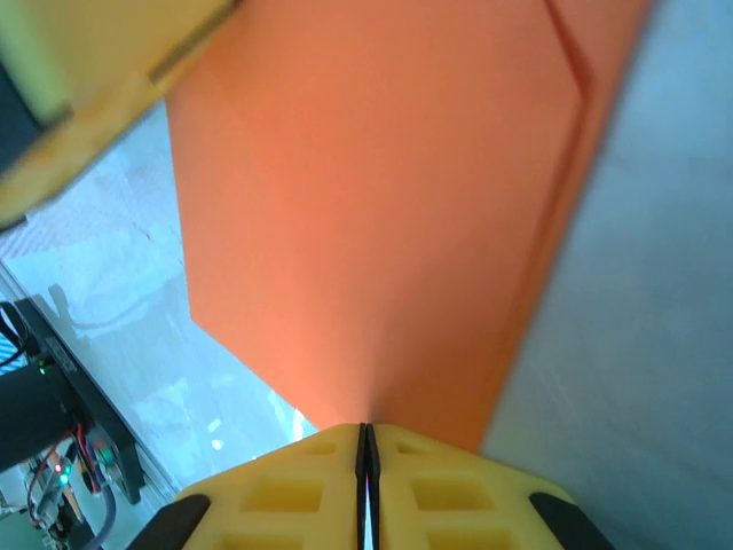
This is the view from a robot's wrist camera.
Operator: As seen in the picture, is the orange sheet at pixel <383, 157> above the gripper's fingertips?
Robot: Yes.
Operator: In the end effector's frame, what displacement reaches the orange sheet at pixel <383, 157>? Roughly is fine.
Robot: The fingertips need to go 2 mm to the right, 59 mm up and 1 mm forward.
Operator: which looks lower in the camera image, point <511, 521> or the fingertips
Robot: Point <511, 521> is lower in the camera image.
